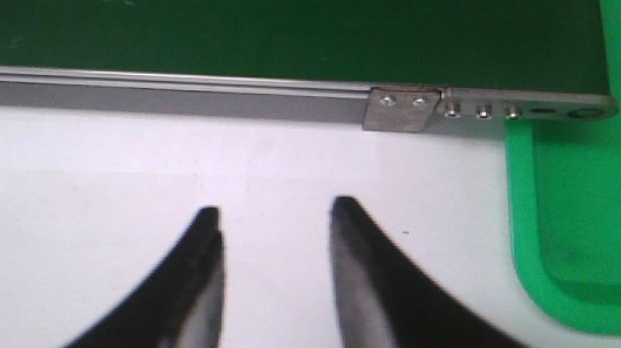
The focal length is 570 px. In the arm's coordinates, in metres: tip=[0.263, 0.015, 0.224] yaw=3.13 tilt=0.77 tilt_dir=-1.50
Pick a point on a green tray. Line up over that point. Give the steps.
Green tray: at (592, 218)
Going straight down, the gripper lands at: (316, 300)
Gap right in the picture ~ 0.149 m
Gap up in the picture ~ 0.036 m
Picture right, in the arm's axes = (cos(yaw), sin(yaw)) = (cos(3.13), sin(3.13)) = (-1.000, 0.012)
Picture up, in the arm's axes = (-sin(yaw), cos(yaw)) = (-0.012, -1.000)
Move = gap right * picture right + gap up * picture up = 0.149 * (-1.000, 0.012) + 0.036 * (-0.012, -1.000) = (-0.149, -0.034) m
Target = tip + move = (0.263, 0.015) + (-0.149, -0.034) = (0.114, -0.019) m
Distance to move = sqrt((-0.149)**2 + (-0.034)**2) = 0.153 m
Lined up before the move (within 0.02 m)? 0.153 >= 0.02, so no
